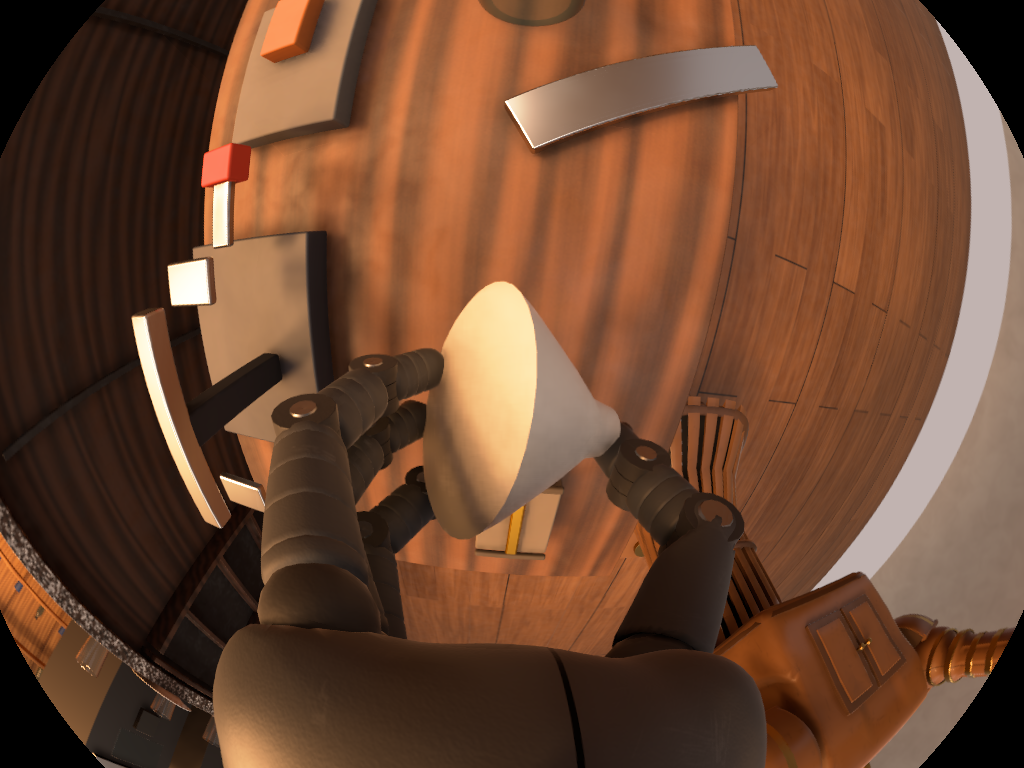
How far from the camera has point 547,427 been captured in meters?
0.07

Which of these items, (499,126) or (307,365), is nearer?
(499,126)

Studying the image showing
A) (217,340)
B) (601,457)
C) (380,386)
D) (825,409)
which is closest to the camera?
(380,386)

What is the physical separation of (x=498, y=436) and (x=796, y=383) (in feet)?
4.79

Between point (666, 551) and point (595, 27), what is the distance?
0.901 ft

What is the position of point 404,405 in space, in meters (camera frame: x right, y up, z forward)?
(-0.042, -0.008, 0.126)

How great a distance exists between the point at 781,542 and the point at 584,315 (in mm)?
2267

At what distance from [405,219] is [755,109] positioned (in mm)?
1214

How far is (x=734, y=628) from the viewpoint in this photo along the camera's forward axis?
1.362ft

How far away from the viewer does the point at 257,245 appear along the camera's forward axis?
161 millimetres

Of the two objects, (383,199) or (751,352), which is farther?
(751,352)

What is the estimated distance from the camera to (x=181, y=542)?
540mm

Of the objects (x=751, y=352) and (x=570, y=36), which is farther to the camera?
(x=751, y=352)

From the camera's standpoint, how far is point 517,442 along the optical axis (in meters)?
0.07

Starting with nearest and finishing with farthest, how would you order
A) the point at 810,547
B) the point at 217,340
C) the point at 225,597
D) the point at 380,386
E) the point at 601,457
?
the point at 380,386 < the point at 601,457 < the point at 217,340 < the point at 225,597 < the point at 810,547

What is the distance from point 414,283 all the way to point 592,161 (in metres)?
0.13

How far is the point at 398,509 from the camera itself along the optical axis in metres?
0.11

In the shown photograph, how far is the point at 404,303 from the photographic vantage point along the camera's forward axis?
204mm

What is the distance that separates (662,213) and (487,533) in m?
0.26

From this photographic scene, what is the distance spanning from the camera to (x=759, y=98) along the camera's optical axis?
0.59 metres

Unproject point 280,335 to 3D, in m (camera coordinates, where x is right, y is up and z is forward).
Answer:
(-0.154, 0.032, 0.187)

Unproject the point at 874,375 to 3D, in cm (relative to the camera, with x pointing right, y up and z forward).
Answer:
(179.9, 4.2, 97.4)

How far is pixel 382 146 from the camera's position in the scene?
161 mm
